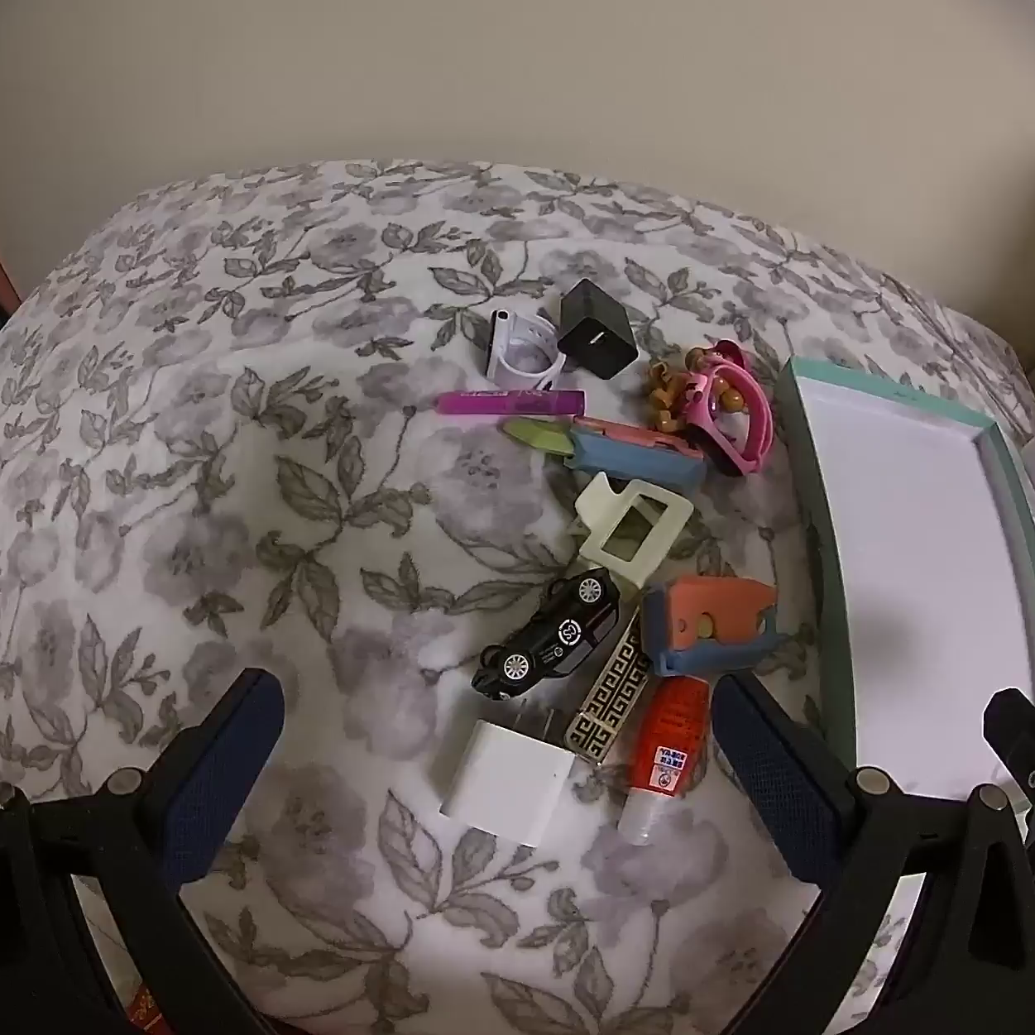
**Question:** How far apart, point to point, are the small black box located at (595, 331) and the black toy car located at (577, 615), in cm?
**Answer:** 16.3 centimeters.

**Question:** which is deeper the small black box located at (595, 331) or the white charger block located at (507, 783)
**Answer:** The small black box.

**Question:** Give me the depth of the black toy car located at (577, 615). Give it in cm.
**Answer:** 20.2 centimeters.

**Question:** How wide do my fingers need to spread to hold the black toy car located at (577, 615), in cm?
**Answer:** 2.8 centimeters.

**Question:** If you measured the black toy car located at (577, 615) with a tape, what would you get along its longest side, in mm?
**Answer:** 70 millimeters.

